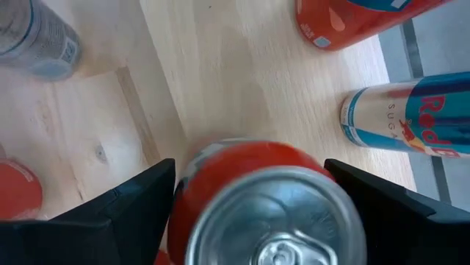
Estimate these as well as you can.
left-right and up-down from the tool axis to the blue can at 407,117 = 9.8 centimetres to the right / 1.1 centimetres up.
left or right from the gripper to the orange can at 336,22 = Right.
axial distance tip to the orange can at 336,22 = 8.0 centimetres.
fingertips to the blue can at 407,117 along approach axis = 4.6 centimetres.
